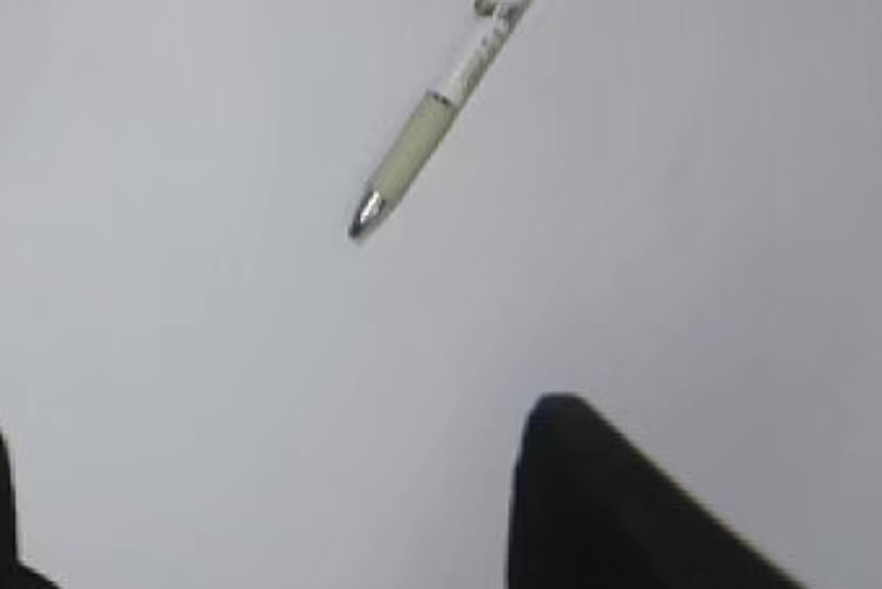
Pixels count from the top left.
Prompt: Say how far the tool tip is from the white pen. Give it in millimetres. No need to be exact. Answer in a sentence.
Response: The distance from the fingertips to the white pen is 306 mm.

